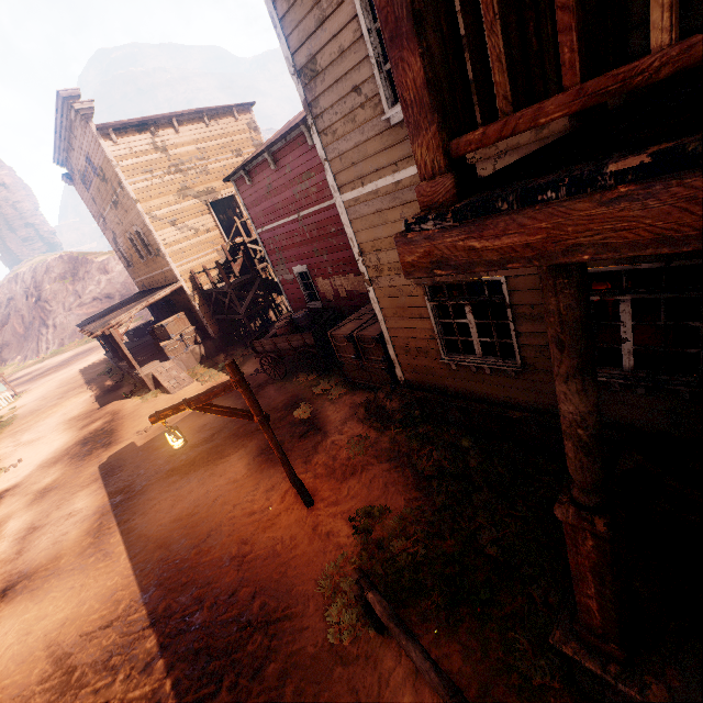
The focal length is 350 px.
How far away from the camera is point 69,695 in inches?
211

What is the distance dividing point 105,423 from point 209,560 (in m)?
12.4

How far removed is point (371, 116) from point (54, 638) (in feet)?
34.0

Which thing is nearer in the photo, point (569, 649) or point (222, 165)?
point (569, 649)

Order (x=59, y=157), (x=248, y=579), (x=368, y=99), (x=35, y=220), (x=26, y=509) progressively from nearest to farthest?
(x=368, y=99) < (x=248, y=579) < (x=26, y=509) < (x=59, y=157) < (x=35, y=220)

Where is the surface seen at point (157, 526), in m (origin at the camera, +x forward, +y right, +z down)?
(8.16, -4.50, 4.07)

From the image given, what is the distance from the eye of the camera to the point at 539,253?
119 cm

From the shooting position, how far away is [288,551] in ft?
20.5

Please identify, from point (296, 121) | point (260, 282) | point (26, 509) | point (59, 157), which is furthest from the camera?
point (59, 157)

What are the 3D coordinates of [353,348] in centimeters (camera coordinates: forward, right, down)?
(986, 5, -8)

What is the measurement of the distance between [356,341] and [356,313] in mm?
1688

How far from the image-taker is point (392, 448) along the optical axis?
25.1 feet

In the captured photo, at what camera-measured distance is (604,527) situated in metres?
2.27

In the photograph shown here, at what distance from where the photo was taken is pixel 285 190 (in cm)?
1159

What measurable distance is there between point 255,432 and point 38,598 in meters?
5.58

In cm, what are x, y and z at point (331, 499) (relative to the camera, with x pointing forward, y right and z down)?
(695, -40, 292)

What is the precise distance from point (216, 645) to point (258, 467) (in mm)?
3854

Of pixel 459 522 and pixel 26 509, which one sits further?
pixel 26 509

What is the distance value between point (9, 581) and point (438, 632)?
1021 centimetres

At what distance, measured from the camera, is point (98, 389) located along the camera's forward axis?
72.0 ft

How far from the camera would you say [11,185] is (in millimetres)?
71688

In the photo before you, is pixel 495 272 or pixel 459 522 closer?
pixel 495 272

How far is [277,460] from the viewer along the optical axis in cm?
874
